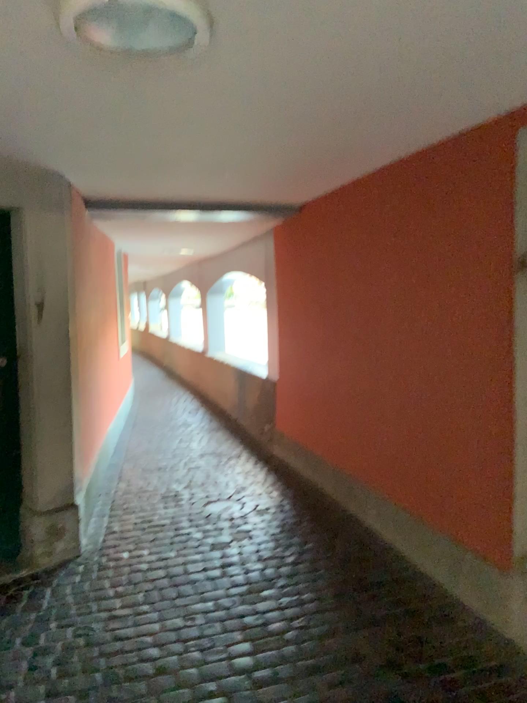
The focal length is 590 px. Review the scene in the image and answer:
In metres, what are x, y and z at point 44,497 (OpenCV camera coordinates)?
(-1.17, 0.82, 3.14)

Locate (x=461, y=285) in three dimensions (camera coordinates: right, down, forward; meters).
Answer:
(0.89, -0.26, 2.63)

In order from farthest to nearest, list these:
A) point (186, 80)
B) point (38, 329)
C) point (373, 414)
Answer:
point (373, 414), point (38, 329), point (186, 80)

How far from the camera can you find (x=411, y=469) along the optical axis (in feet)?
10.1

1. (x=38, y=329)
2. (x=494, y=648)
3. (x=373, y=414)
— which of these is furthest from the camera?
(x=373, y=414)

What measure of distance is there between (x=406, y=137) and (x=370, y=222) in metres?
0.85

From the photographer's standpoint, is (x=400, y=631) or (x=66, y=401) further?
(x=66, y=401)

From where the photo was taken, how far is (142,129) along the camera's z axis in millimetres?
2295

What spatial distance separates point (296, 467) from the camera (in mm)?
4652

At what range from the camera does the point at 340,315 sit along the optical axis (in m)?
3.83

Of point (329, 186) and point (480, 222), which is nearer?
point (480, 222)

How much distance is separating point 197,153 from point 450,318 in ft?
4.57

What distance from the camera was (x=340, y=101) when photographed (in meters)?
2.05

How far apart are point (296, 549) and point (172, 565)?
676mm

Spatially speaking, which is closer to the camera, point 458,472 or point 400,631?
point 400,631

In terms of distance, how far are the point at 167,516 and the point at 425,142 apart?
104 inches

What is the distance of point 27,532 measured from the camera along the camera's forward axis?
3127 millimetres

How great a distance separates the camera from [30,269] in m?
3.06

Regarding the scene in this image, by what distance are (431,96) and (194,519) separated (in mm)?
2740

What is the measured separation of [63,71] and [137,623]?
219 cm

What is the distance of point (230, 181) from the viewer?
10.9ft

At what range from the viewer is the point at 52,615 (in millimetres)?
2643

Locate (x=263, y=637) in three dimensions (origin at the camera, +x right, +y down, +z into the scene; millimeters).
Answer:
(5, 1216, 2430)
